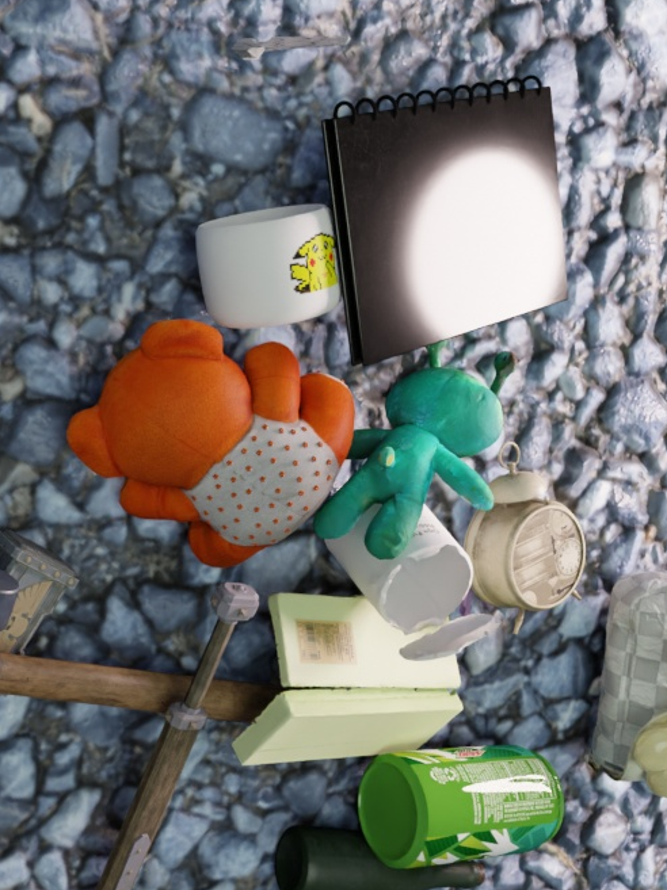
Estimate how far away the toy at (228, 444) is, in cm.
83.7
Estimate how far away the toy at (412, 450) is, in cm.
87.1
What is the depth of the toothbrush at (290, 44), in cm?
76.3
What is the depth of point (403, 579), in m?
0.834
